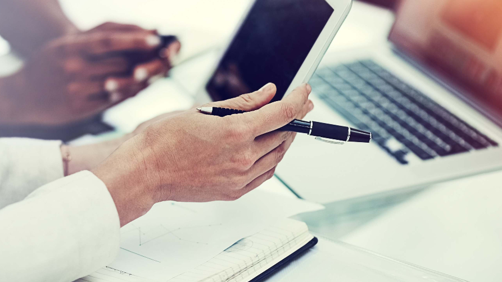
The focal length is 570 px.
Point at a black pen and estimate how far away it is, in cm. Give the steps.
Position in the image: (306, 127)
Endpoints: (198, 108), (370, 139)
Size in pixels = √((370 − 198)² + (139 − 108)²) = 175 px
Actual size ≈ 12.8 cm
Distance = focal length × actual size / size in pixels = 570 × 12.8 / 175 = 41.7 cm
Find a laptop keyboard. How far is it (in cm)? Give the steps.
Position in the image: (395, 113)
Endpoints: (314, 73), (498, 144)
Size in pixels = √((498 − 314)² + (144 − 73)²) = 197 px
Actual size ≈ 21.3 cm
Distance = focal length × actual size / size in pixels = 570 × 21.3 / 197 = 61.6 cm
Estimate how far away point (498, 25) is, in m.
0.627
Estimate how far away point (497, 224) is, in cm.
48.8
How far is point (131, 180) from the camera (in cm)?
38.7
